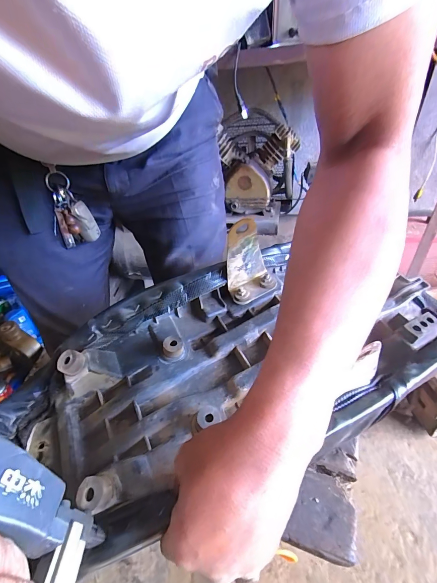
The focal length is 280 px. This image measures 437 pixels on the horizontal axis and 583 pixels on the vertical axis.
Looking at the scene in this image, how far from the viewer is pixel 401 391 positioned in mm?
277

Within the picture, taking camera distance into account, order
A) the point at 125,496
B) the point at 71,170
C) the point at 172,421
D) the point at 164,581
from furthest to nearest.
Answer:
1. the point at 164,581
2. the point at 71,170
3. the point at 172,421
4. the point at 125,496

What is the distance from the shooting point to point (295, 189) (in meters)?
1.141

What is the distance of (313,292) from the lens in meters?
0.202

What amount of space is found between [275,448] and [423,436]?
89.3 centimetres

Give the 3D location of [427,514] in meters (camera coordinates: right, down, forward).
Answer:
(0.499, 0.534, 0.680)

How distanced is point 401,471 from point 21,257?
1014 mm

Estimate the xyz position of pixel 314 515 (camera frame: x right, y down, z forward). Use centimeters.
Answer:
(9.8, 22.9, 29.0)

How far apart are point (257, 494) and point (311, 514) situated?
166 mm

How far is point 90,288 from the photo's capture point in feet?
1.722

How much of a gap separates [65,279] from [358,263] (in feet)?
1.507

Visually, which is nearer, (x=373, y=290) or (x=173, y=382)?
(x=373, y=290)

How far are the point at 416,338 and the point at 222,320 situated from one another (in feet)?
0.764

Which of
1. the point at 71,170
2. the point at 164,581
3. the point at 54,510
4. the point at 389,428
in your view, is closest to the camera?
the point at 54,510

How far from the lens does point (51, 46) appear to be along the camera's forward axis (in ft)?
0.438

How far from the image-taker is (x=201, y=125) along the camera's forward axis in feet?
1.477

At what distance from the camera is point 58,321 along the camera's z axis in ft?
1.620

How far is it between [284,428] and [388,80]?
0.764 ft

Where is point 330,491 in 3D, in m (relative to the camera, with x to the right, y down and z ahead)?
(0.121, 0.215, 0.306)

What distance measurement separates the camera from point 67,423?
1.042ft

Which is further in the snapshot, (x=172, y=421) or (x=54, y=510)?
(x=172, y=421)

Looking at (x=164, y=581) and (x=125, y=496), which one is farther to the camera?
(x=164, y=581)

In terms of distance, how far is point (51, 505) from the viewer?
194 millimetres
